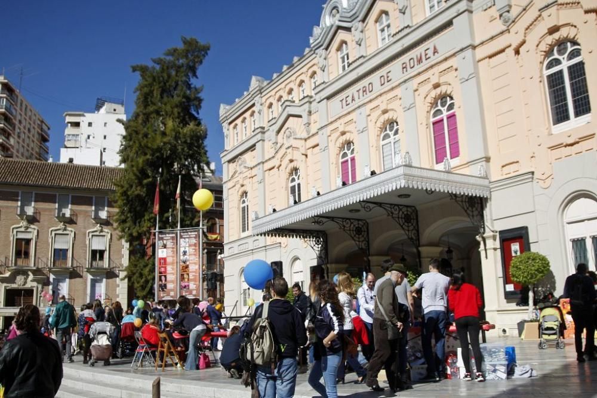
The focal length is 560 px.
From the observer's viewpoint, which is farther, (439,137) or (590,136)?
(439,137)

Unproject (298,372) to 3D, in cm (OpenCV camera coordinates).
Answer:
(1, 331, 1076)

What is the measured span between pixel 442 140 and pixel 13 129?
240ft

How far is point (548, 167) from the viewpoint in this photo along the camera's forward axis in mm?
15578

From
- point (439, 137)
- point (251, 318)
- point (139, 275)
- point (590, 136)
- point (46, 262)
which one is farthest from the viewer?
point (46, 262)

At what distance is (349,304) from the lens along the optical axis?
27.0 ft

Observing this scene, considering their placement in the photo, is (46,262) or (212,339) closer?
(212,339)

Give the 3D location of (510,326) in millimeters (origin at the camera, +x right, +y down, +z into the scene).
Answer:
(5933, 3582, 15812)

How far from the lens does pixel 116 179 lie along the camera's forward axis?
32906 mm

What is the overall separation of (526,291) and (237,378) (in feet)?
29.4

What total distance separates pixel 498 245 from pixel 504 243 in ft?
0.83

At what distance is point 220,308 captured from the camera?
17.7m

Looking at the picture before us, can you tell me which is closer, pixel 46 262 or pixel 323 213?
pixel 323 213

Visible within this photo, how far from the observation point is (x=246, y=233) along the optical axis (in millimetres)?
29828

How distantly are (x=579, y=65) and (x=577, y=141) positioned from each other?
2076 millimetres

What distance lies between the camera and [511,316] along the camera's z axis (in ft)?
51.8

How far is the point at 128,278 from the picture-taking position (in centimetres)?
3262

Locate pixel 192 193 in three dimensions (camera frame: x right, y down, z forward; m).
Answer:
(-6.54, -0.33, 34.81)

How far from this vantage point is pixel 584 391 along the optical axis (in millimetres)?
6996

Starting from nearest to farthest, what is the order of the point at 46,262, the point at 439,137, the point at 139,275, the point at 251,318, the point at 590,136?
the point at 251,318 → the point at 590,136 → the point at 439,137 → the point at 139,275 → the point at 46,262

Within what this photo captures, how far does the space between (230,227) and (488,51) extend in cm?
1785

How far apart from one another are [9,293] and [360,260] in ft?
100

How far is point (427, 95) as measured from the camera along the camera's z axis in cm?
1906
